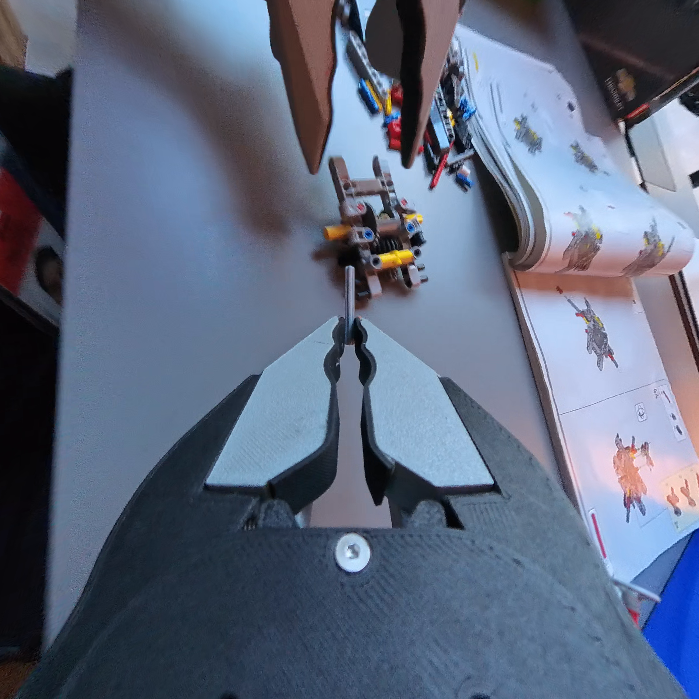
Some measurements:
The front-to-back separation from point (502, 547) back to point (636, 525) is 186 mm.
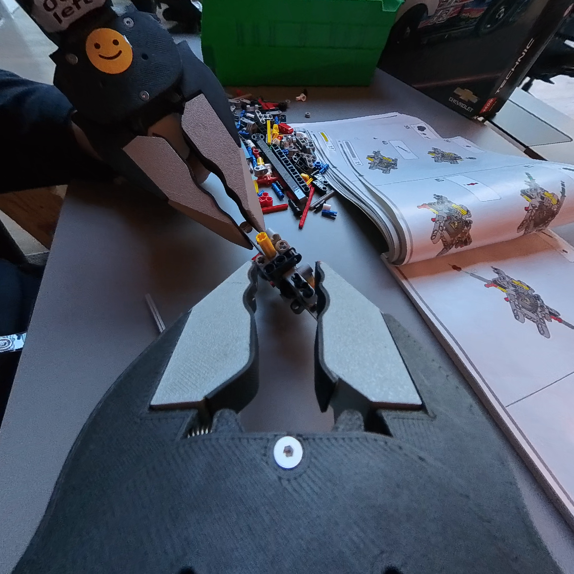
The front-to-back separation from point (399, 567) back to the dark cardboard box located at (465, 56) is 327 mm.
